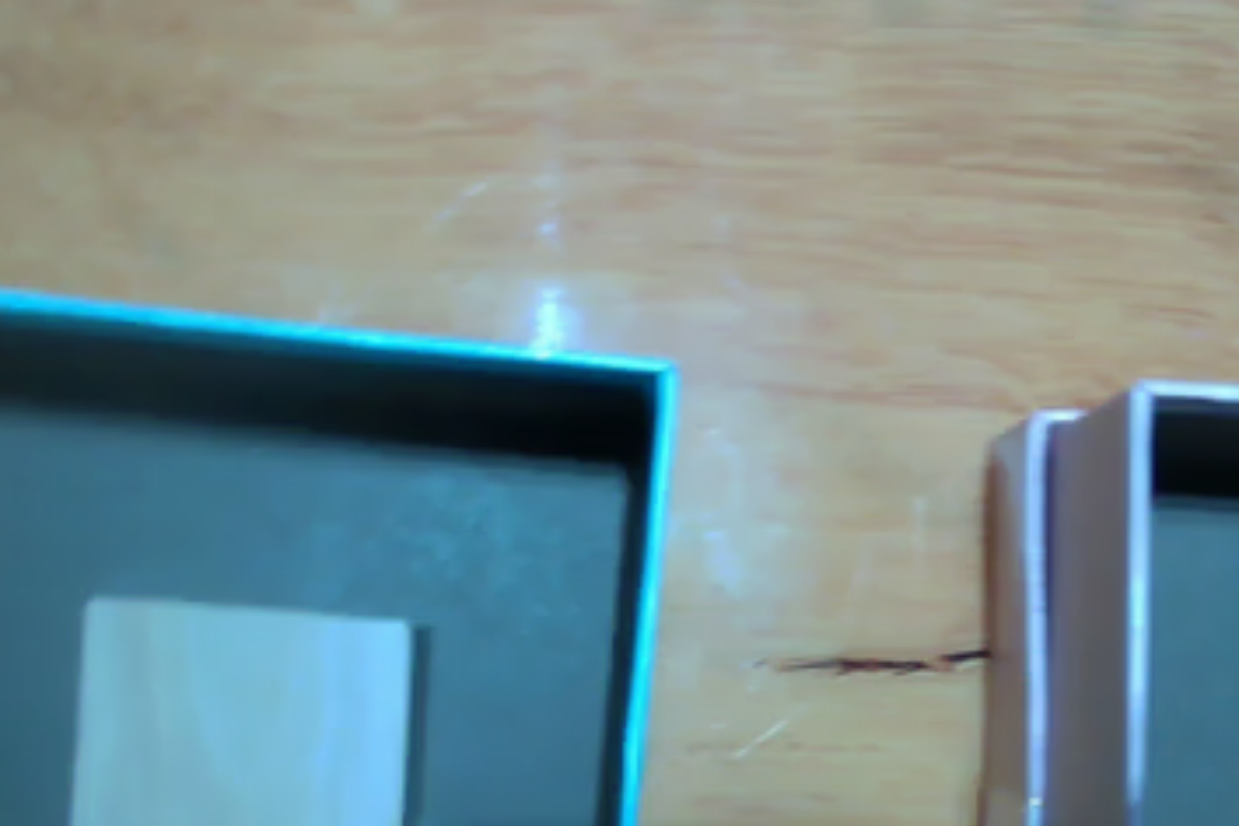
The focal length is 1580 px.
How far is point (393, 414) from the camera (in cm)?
34.0
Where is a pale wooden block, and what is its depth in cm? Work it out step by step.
Position in the image: (243, 747)
Endpoints: (77, 769), (405, 792)
Size in the image = sqrt((405 - 77)^2 + (792 - 769)^2) = 329 px
Physical size ≈ 5.8 cm
Depth = focal length * physical size / size in the image = 1580 * 5.8 / 329 = 27.9 cm
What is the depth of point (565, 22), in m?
0.353
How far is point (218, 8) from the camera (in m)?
0.355
